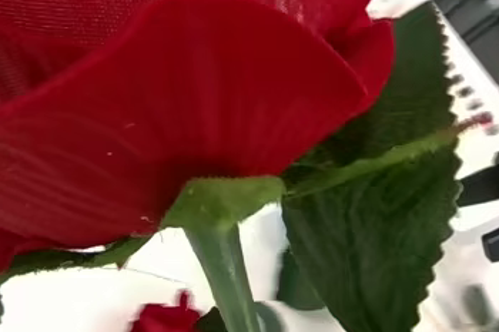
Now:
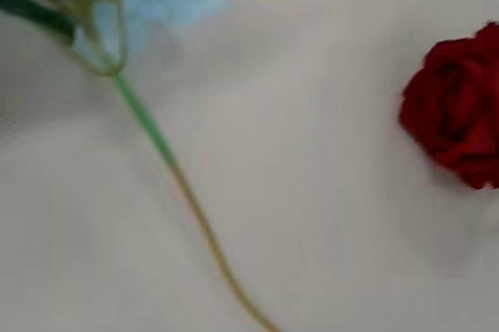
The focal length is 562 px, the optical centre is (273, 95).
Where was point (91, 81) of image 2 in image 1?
out of view
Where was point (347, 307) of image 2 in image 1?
out of view
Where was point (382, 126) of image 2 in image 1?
out of view
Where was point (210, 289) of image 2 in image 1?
out of view
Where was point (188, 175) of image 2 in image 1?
out of view
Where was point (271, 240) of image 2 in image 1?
out of view
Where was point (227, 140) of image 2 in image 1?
out of view
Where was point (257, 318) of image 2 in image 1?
out of view
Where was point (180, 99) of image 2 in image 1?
out of view
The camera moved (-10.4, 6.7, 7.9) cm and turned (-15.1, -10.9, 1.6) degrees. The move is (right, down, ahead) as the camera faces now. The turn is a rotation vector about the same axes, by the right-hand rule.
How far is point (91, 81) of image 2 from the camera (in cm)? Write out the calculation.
In image 1: out of view, so can't triangulate
Estimated depth ≈ 24.5 cm
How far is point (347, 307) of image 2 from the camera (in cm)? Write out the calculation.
In image 1: out of view, so can't triangulate
Estimated depth ≈ 26.2 cm
